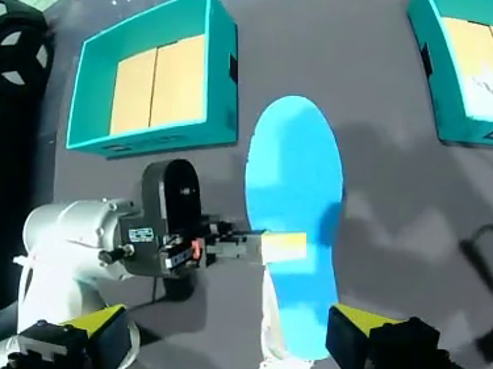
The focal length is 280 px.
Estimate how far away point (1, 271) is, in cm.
185.4
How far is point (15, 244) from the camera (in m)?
2.037
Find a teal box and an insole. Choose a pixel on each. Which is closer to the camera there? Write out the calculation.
Teal box: pixel (193, 13), depth ≈ 49.2 cm
Insole: pixel (293, 167), depth ≈ 23.5 cm
Depths: 23.5 < 49.2
Closer: insole
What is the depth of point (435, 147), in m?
0.395
